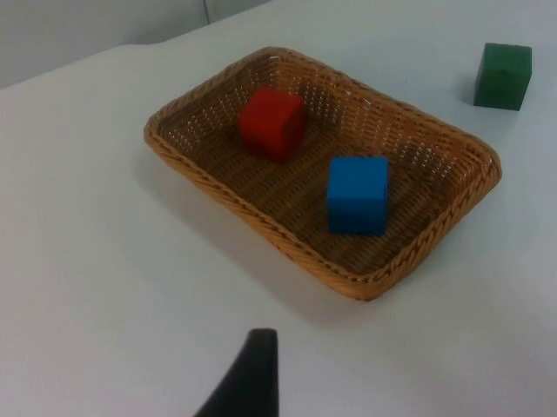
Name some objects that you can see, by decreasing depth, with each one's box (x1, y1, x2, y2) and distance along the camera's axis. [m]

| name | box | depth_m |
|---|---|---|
| green cube | [473, 43, 532, 110] | 0.560 |
| red cube | [238, 88, 306, 163] | 0.514 |
| brown wicker basket | [144, 48, 501, 301] | 0.504 |
| blue cube | [327, 156, 388, 235] | 0.451 |

